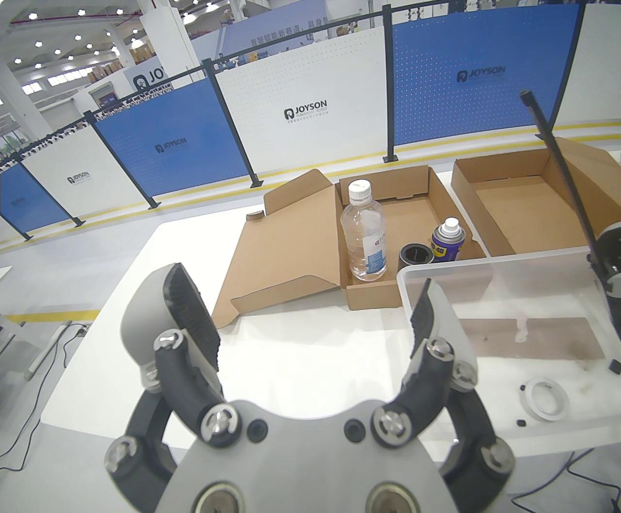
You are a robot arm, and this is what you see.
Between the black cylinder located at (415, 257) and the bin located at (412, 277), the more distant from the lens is the black cylinder.
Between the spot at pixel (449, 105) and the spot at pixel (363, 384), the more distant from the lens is the spot at pixel (449, 105).
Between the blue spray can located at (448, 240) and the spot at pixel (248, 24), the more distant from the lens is the spot at pixel (248, 24).
